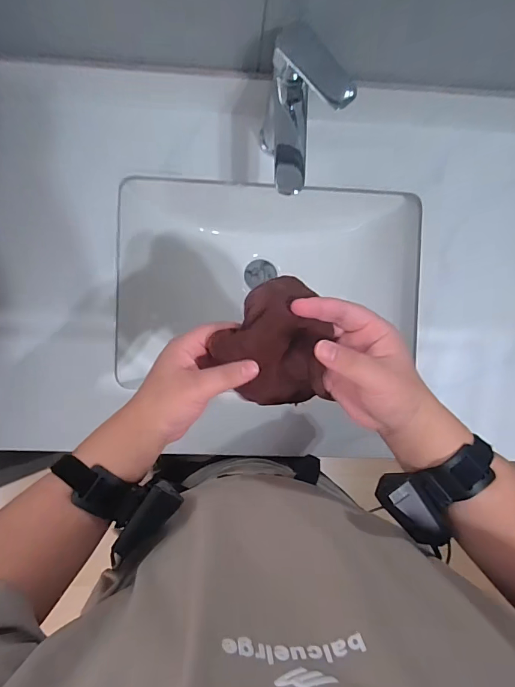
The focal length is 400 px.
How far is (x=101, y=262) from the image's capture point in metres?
0.580

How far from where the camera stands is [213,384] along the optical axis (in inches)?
12.96

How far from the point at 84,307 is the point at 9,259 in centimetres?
11.6

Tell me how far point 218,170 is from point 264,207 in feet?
0.481

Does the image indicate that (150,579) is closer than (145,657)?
No

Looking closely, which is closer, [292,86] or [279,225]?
[292,86]

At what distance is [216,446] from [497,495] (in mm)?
358

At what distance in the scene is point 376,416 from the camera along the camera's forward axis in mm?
339

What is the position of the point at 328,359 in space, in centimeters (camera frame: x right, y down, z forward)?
(5.4, 1.6, 30.9)

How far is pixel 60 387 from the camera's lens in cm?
53.9

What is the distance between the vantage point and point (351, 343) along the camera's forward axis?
347 mm

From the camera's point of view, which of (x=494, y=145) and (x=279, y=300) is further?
(x=494, y=145)

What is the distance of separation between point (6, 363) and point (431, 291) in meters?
0.616

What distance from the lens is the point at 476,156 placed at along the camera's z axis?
651mm

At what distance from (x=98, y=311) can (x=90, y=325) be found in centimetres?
2.2

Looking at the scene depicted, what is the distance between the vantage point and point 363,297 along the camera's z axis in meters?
0.785

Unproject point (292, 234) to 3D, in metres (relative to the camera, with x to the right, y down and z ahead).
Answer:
(0.061, -0.187, 0.772)

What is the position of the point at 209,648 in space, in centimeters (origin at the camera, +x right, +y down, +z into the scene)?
(-2.6, 16.5, 18.7)

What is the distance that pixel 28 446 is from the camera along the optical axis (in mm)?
519

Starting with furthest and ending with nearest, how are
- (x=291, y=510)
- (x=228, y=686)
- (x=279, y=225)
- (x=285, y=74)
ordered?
(x=279, y=225) → (x=285, y=74) → (x=291, y=510) → (x=228, y=686)

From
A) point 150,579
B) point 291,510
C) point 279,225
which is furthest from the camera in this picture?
point 279,225

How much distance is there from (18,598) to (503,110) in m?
0.810

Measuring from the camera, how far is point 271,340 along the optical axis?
342mm
